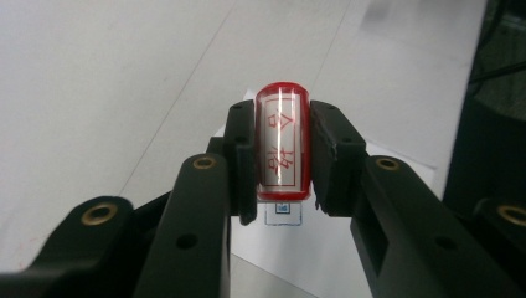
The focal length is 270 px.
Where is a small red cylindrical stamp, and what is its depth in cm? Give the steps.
Location: (282, 98)
Opposite edges: (282, 82), (282, 199)
Apparent size = 199 - 82 = 117 px
True size ~ 4.6 cm
Depth = focal length * true size / apparent size = 270 * 4.6 / 117 = 10.6 cm
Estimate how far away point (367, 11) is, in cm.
23.1
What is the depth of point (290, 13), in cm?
23.1
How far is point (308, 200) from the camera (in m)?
0.179
